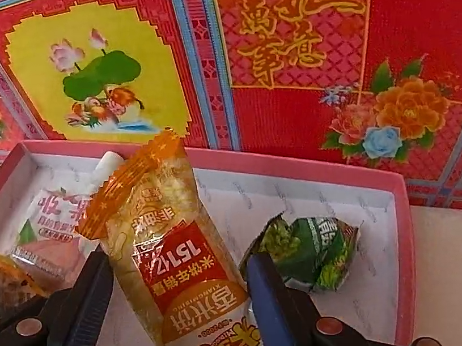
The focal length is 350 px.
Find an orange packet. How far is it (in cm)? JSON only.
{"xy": [176, 271], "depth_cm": 10.8}
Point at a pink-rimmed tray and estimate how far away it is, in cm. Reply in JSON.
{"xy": [245, 189], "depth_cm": 21.7}
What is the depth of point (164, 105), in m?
0.192
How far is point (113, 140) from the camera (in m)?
0.229
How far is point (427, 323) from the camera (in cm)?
14.0
